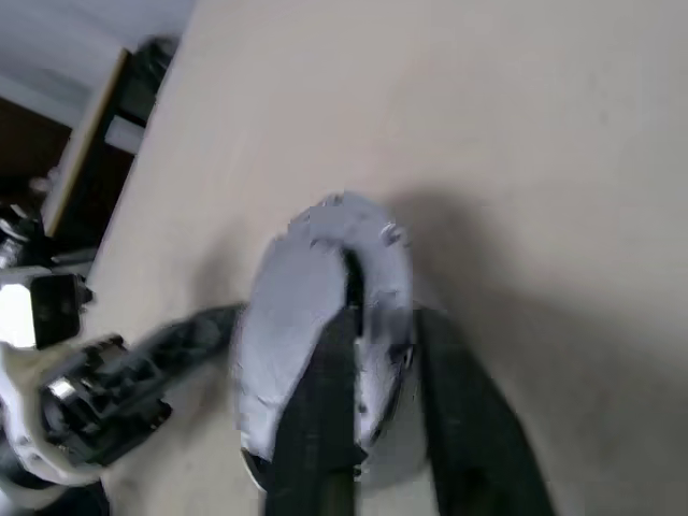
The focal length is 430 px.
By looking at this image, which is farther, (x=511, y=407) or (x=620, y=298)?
(x=620, y=298)

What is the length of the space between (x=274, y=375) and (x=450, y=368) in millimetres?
72

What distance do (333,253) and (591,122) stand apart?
0.08 meters

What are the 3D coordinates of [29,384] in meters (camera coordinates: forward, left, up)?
(0.198, 0.146, -0.059)

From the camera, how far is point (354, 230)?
0.422 ft

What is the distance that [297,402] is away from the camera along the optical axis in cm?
7.1

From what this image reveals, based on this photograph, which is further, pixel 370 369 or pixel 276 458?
pixel 370 369

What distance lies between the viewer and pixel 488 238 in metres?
0.13

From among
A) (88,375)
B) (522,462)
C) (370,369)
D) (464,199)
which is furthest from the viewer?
(88,375)

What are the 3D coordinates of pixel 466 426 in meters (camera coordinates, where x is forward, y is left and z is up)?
(0.066, -0.020, -0.026)

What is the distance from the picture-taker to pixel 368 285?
11.8 centimetres

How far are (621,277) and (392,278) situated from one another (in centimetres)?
5.3

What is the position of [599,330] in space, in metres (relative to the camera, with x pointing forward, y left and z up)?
(0.096, -0.059, -0.017)

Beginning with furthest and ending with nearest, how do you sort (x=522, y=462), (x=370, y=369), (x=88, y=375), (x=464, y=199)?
(x=88, y=375), (x=464, y=199), (x=370, y=369), (x=522, y=462)

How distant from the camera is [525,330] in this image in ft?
0.36

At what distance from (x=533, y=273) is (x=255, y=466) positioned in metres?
0.10

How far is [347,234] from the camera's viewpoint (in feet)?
0.43

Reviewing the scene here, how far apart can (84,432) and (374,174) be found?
0.17m

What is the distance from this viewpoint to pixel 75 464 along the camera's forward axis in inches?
7.68

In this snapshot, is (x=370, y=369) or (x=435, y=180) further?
(x=435, y=180)

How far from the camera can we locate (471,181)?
13.8 cm

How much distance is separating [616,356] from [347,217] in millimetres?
78

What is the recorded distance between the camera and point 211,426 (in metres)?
0.23
